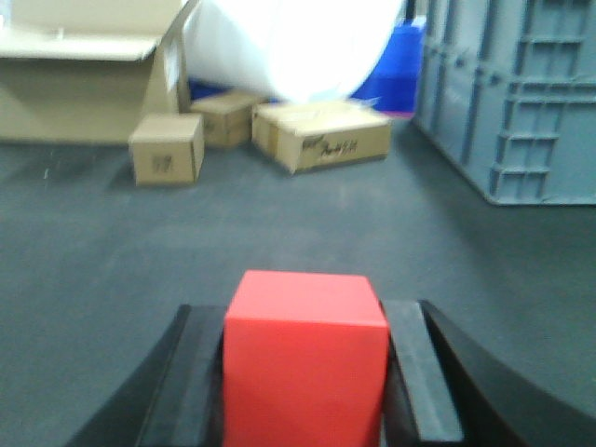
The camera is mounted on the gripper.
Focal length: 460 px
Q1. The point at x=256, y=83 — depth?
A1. Looks like 1.110m.

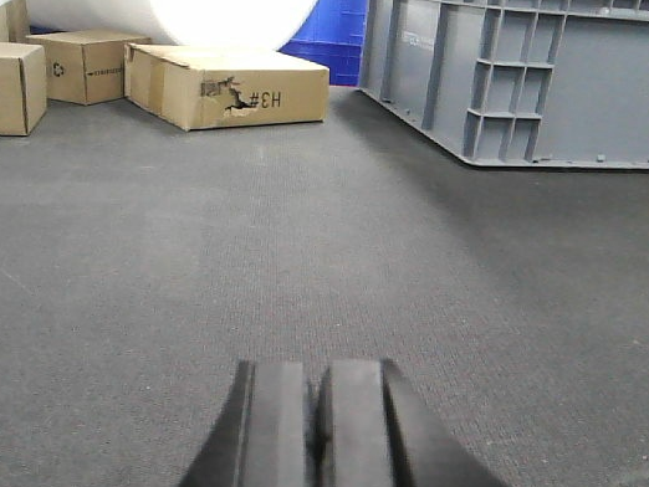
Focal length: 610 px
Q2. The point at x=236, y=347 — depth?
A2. Looks like 0.394m.

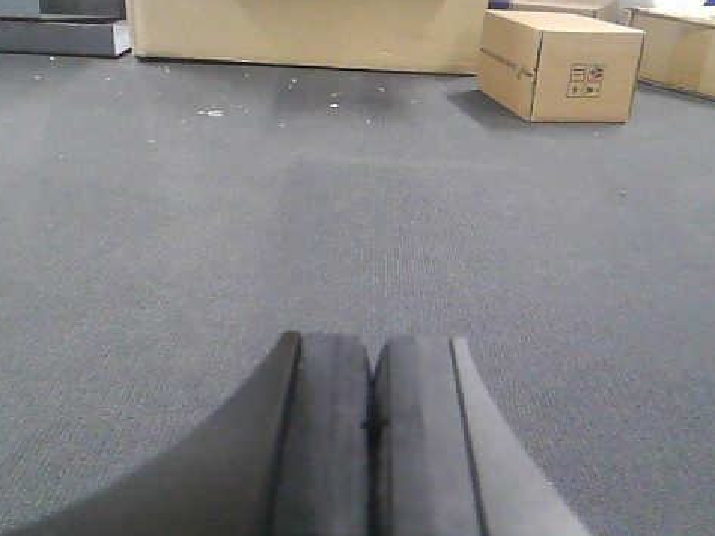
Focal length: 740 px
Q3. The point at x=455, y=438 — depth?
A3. Looks like 0.093m.

